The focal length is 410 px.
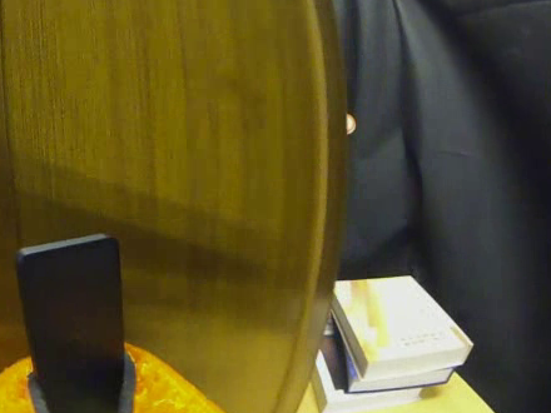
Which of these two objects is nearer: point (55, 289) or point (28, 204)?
point (55, 289)

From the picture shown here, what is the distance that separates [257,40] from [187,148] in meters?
0.089

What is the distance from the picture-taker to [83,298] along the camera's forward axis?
0.097m

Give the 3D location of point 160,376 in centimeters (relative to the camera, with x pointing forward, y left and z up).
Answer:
(11.0, 3.0, -5.9)

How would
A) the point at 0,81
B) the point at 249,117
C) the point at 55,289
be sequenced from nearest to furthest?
the point at 55,289
the point at 0,81
the point at 249,117

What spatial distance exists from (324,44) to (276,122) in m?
0.085

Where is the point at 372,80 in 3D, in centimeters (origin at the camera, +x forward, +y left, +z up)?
(103.0, -29.1, 36.0)

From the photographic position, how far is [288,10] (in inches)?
9.20

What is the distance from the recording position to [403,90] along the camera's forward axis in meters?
1.014

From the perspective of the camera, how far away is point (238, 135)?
0.218 metres

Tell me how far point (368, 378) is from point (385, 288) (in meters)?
0.232

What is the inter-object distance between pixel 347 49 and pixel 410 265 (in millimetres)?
652

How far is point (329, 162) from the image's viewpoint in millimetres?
292

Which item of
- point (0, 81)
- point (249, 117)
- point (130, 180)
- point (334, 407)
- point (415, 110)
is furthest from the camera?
point (415, 110)

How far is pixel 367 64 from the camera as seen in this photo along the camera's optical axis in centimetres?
102.7

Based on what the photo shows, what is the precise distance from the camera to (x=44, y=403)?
8.1 centimetres

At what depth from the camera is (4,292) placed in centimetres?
12.6

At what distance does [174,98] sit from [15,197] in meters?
0.091

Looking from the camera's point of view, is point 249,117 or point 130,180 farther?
point 249,117

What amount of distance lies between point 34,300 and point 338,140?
25.1 cm

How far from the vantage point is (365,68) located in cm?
103.0

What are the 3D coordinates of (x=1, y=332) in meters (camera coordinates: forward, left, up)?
(0.128, 0.104, -0.063)

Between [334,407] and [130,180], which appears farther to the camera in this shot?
[334,407]
